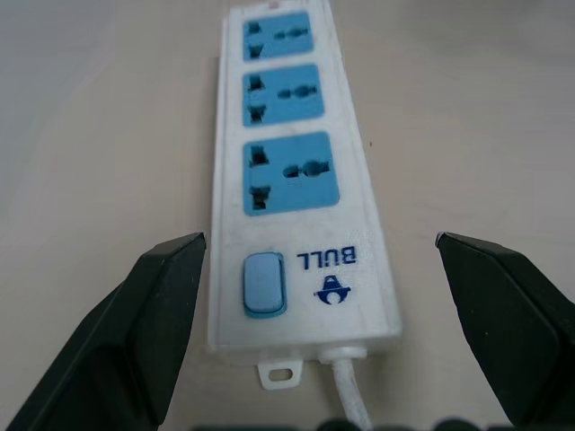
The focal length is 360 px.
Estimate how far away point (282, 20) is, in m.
0.180
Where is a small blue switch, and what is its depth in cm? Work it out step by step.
Location: (265, 284)
Edges: (262, 253), (265, 317)
Size in the image = √((265 − 262)² + (317 − 253)²) = 64 px
Real size ≈ 2.0 cm
Distance from the camera = focal length × real size ÷ size in the image = 360 × 2.0 ÷ 64 = 11.2 cm
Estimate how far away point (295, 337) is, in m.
0.107
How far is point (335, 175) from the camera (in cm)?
13.2
